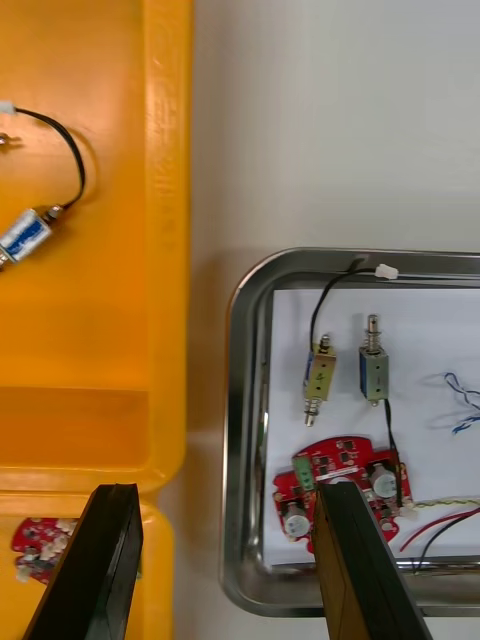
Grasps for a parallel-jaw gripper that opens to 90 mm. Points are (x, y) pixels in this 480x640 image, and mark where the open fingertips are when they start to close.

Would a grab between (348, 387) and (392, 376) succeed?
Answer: Yes

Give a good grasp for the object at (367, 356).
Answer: [[341, 374], [400, 368]]

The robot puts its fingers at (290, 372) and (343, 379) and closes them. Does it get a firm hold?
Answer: Yes

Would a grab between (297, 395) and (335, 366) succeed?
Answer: No

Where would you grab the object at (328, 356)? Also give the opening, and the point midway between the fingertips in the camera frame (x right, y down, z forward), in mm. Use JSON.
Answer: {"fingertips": [[290, 372], [343, 379]], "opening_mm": 34, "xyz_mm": [53, 40, 242]}

